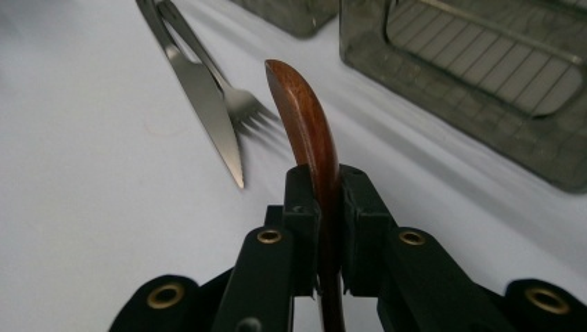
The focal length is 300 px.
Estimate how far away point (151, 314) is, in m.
0.051
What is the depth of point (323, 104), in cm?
18.2
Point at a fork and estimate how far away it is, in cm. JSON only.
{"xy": [242, 105], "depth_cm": 18.6}
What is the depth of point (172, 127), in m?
0.191
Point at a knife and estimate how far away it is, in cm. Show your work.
Pixel: (194, 76)
Edge pixels: (187, 95), (214, 80)
Apparent size = sqrt((214 - 187)**2 + (95 - 80)**2) = 31 px
Physical size ~ 2.0 cm
Distance from the camera = focal length * physical size / apparent size = 300 * 2.0 / 31 = 19.4 cm
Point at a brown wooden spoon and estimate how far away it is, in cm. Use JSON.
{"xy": [294, 97], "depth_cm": 8.8}
